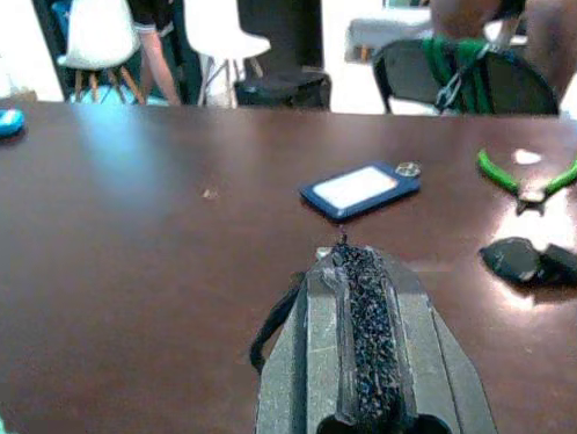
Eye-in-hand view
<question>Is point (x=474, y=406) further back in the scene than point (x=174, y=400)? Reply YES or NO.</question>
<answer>NO.</answer>
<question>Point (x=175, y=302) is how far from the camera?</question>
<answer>Approximately 36.2 centimetres.</answer>
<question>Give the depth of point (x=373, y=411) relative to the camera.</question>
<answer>Approximately 6.8 centimetres.</answer>
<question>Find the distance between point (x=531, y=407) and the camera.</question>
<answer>Approximately 24.4 centimetres.</answer>
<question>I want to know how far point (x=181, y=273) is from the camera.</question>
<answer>Approximately 39.8 centimetres.</answer>
